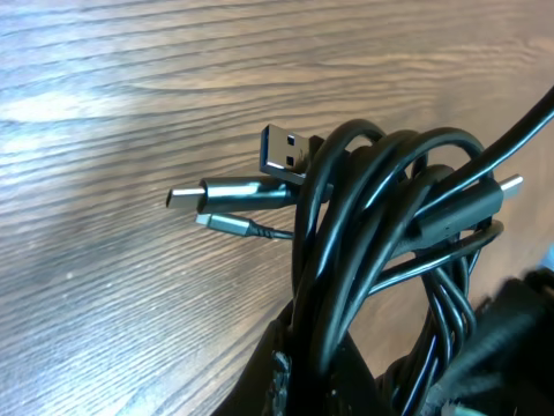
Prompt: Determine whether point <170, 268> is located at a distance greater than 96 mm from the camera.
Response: Yes.

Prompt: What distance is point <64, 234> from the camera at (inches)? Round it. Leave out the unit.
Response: 8

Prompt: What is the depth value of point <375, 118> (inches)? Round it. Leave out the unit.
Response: 13

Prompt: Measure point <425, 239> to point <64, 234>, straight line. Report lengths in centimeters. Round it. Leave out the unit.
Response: 17

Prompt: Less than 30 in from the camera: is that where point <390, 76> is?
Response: Yes.

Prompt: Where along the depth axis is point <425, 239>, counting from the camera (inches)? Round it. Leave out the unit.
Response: 4

